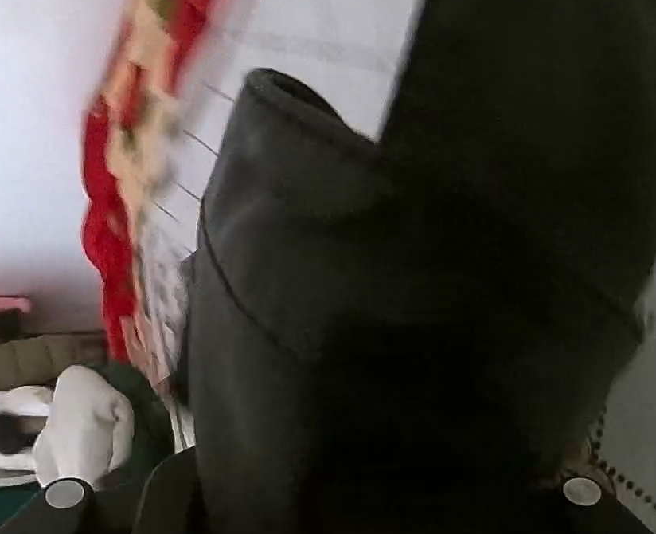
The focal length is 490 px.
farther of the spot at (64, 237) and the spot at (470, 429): The spot at (64, 237)
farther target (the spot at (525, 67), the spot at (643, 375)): The spot at (643, 375)
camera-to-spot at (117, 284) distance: 825 mm
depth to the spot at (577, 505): 68 mm
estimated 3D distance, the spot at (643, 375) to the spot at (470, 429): 126 mm
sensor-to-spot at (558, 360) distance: 68 mm
